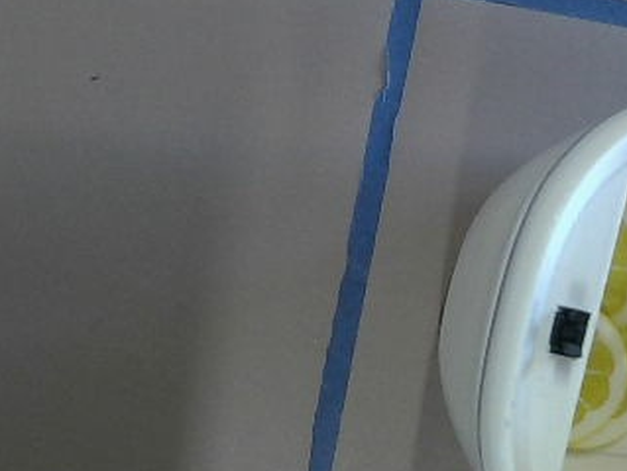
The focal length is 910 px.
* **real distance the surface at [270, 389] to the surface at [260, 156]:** 3.5 inches
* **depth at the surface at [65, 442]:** 13.7 inches
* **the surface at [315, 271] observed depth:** 13.6 inches
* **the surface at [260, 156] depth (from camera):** 13.6 inches
